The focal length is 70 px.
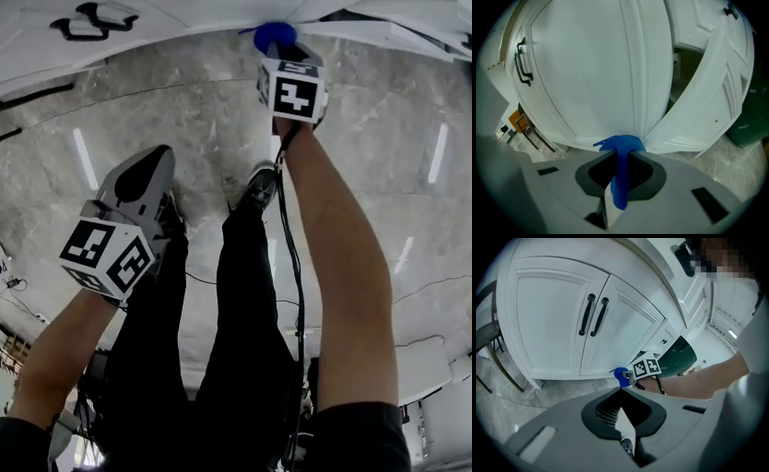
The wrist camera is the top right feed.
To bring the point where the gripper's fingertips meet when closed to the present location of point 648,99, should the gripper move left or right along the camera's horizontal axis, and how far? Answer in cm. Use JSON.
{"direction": "right", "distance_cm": 4.4}

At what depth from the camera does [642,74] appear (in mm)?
75

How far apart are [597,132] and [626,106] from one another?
108mm

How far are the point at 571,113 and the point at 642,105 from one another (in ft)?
0.491

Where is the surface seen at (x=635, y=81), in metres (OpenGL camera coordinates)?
(0.015, 0.043, -0.083)

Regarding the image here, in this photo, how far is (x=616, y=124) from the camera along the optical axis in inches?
5.49

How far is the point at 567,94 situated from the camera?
106 millimetres

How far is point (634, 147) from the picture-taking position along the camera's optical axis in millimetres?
104

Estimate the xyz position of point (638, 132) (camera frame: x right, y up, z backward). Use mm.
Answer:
(32, -34, -141)

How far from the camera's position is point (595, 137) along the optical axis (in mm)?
187

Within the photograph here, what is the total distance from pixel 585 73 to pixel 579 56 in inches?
1.03

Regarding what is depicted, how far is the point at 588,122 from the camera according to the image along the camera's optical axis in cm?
14.9

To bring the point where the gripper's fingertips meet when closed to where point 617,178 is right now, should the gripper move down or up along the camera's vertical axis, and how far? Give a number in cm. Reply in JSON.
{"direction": "down", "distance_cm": 5.8}

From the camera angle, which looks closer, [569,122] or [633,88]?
[633,88]

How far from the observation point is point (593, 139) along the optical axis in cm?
19.3

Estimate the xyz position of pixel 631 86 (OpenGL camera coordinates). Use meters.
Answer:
(0.011, 0.038, -0.088)

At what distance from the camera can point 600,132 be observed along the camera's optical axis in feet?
0.545

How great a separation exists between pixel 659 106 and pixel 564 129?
272 millimetres

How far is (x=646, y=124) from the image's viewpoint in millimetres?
125

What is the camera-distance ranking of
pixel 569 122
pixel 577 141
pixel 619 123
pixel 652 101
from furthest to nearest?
pixel 577 141
pixel 569 122
pixel 619 123
pixel 652 101

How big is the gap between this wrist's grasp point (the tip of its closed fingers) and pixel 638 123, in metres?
0.056

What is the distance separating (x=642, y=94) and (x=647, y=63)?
0.039 meters

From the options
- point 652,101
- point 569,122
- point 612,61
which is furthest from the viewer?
point 569,122

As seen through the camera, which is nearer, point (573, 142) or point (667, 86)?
point (667, 86)

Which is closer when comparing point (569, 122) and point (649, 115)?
point (649, 115)

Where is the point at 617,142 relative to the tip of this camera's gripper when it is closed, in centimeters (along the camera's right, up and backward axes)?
(-0.3, 0.9, -0.4)
